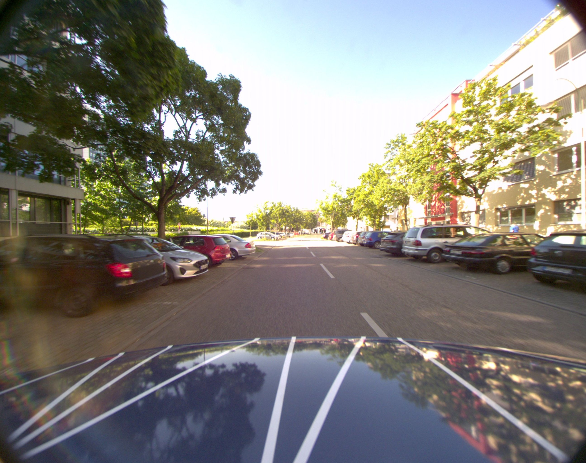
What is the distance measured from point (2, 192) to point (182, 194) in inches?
418

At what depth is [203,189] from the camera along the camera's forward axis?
17.6m

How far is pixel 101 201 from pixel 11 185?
7.48 m

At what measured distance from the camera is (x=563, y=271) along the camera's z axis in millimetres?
4753

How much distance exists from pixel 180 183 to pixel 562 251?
677 inches

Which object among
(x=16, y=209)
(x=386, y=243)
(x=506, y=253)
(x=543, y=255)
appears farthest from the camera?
(x=16, y=209)

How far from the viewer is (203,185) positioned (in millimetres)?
17319

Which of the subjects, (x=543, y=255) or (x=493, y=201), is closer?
(x=543, y=255)

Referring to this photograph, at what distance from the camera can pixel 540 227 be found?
1474cm

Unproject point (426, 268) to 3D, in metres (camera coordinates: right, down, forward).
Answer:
(5.65, 1.48, 8.77)

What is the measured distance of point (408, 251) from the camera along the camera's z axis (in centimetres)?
991

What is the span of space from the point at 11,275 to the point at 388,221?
68789mm

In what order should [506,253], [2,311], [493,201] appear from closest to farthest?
[2,311] < [506,253] < [493,201]

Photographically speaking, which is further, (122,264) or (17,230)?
(17,230)

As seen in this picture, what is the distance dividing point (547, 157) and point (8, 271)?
25.6 metres

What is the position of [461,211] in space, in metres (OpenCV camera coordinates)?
(17.65, -2.35, 21.71)

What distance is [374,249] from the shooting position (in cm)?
1704

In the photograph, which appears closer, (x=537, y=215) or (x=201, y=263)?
(x=201, y=263)

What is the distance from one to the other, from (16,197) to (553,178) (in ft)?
115

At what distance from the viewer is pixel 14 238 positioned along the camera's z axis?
500 inches

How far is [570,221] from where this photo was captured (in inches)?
523

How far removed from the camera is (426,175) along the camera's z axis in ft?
49.2

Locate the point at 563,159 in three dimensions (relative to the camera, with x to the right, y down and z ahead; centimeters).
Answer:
(1888, -518, 1442)
